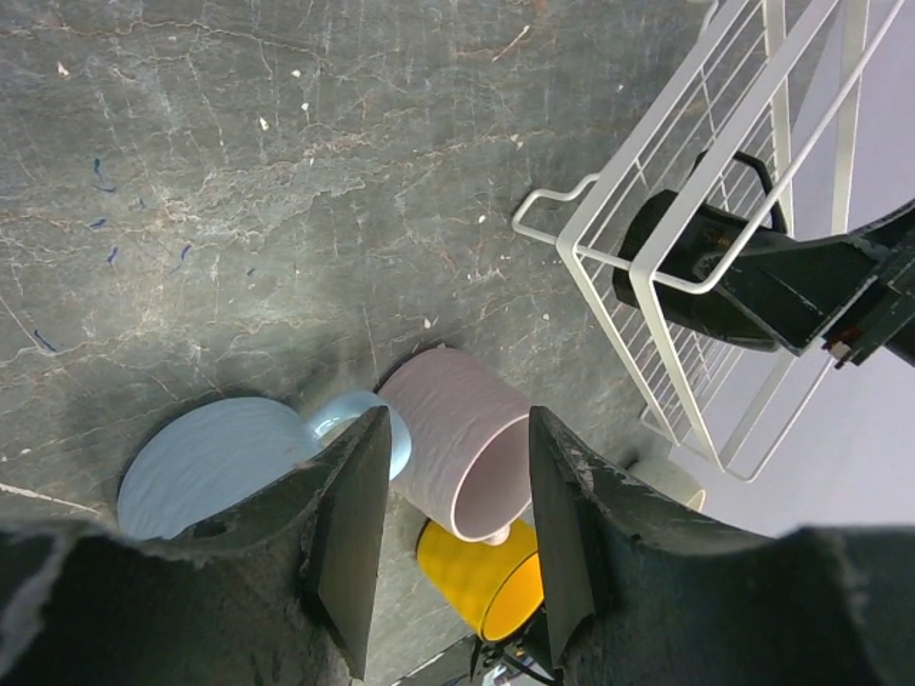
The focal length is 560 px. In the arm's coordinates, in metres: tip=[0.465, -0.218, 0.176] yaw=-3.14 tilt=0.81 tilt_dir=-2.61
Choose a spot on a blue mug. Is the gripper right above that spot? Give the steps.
Blue mug: pixel (223, 450)
Going straight down, the gripper lands at: (220, 259)
Error right in the picture ≈ -0.029 m
Error up in the picture ≈ -0.074 m
Picture right, in the arm's axes = (cos(yaw), sin(yaw)) = (cos(-3.14), sin(-3.14)) = (-1.000, -0.002)
Picture up, in the arm's axes = (-sin(yaw), cos(yaw)) = (0.002, -1.000)
Move = error right × picture right + error up × picture up = -0.029 × (-1.000, -0.002) + (-0.074) × (0.002, -1.000) = (0.029, 0.074) m
New position = tip + move = (0.465, -0.218) + (0.029, 0.074) = (0.494, -0.144) m
Distance to move = √(0.029² + 0.074²) = 0.079 m
Lined up (within 0.02 m)? 0.079 ≥ 0.02, so no
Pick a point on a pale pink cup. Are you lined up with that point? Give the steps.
Pale pink cup: pixel (478, 442)
Going straight down, the gripper lands at: (220, 259)
Error right in the picture ≈ 0.088 m
Error up in the picture ≈ -0.108 m
Picture right, in the arm's axes = (cos(yaw), sin(yaw)) = (cos(-3.14), sin(-3.14)) = (-1.000, -0.002)
Picture up, in the arm's axes = (-sin(yaw), cos(yaw)) = (0.002, -1.000)
Move = error right × picture right + error up × picture up = 0.088 × (-1.000, -0.002) + (-0.108) × (0.002, -1.000) = (-0.088, 0.108) m
New position = tip + move = (0.465, -0.218) + (-0.088, 0.108) = (0.377, -0.110) m
Distance to move = √((-0.088)² + 0.108²) = 0.139 m
Lined up (within 0.02 m)? 0.139 ≥ 0.02, so no
